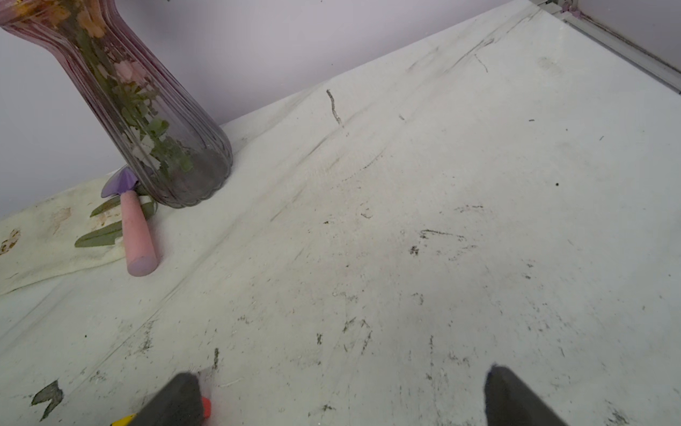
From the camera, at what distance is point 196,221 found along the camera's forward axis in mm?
383

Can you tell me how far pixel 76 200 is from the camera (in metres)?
0.453

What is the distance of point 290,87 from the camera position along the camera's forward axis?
48.0 centimetres

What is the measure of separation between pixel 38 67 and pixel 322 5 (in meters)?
0.336

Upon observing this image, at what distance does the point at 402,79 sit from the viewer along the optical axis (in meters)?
0.420

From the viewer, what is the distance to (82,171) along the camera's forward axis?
491 millimetres

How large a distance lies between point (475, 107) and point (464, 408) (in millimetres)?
256

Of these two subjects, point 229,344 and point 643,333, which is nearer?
point 643,333

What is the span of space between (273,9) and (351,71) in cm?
11.8

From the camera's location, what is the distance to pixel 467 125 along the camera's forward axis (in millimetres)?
350

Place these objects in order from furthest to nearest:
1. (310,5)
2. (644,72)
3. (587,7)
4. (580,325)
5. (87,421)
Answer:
1. (587,7)
2. (310,5)
3. (644,72)
4. (87,421)
5. (580,325)

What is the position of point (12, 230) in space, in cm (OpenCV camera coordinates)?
(-41.5, 1.9, 45.8)

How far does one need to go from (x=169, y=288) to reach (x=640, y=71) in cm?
47.5

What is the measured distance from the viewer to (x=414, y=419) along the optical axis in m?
0.230

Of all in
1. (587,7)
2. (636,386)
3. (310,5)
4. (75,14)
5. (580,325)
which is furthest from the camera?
(587,7)

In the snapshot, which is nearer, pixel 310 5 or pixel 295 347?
pixel 295 347

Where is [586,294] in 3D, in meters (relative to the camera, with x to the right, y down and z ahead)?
(0.158, 0.048, 0.239)

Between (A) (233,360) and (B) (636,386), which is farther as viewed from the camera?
(A) (233,360)

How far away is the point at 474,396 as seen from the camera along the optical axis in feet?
0.746

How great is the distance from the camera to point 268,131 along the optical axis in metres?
0.437

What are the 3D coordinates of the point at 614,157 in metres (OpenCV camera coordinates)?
(0.218, -0.042, 0.287)

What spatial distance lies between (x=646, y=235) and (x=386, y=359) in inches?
7.59

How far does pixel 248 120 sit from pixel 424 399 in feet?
1.185
